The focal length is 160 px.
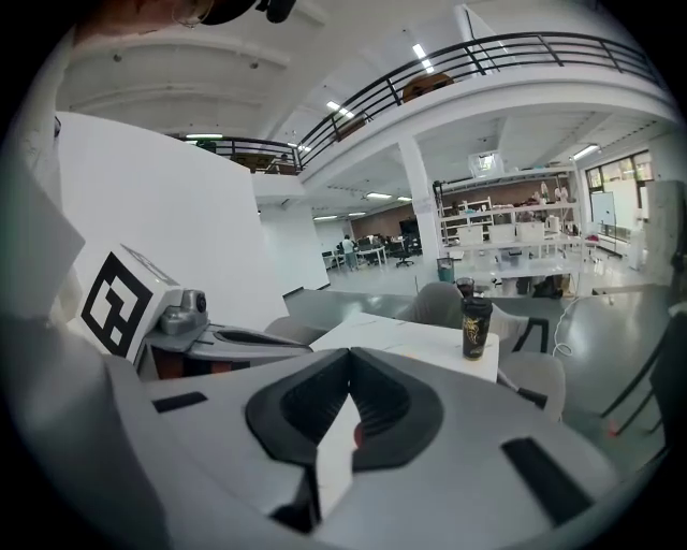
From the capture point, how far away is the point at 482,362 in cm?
36.5

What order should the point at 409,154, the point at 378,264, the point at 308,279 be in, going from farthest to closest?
1. the point at 378,264
2. the point at 308,279
3. the point at 409,154

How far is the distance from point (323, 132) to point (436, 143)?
2.265 m

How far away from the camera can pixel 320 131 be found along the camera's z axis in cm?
295.8

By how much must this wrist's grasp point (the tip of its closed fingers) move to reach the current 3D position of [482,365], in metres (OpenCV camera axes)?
(0.406, 0.229, 0.248)

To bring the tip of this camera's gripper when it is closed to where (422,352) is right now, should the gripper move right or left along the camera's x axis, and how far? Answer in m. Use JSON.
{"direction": "right", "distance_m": 0.267}

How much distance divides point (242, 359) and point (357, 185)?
4.747 m

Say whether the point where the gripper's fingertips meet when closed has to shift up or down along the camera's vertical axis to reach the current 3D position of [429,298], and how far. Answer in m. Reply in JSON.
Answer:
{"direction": "down", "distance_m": 0.116}

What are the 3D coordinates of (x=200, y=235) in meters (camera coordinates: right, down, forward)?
(-1.015, -0.240, 0.873)

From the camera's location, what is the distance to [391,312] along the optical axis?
2.488 m

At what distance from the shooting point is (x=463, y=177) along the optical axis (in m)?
4.015

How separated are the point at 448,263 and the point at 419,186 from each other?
109.8 cm

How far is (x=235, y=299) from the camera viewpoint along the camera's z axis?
104.8cm

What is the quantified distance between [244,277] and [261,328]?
428 millimetres

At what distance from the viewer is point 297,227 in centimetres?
475.1

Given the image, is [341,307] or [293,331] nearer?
[293,331]

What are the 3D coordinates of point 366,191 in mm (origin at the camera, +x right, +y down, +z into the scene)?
(583, -2437, 4688)

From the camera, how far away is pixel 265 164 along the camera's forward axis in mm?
3138

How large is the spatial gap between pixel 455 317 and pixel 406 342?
43.7 centimetres

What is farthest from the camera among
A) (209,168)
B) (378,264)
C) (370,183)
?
(378,264)

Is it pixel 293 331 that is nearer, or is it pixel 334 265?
pixel 293 331

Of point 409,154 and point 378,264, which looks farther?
point 378,264

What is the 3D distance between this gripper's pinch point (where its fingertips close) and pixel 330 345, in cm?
63.6

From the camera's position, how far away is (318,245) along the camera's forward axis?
527.4cm

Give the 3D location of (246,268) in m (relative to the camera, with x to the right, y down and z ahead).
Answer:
(-0.799, -0.021, 1.155)

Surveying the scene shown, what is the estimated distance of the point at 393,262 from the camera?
616.7 centimetres

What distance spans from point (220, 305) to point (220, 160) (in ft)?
3.884
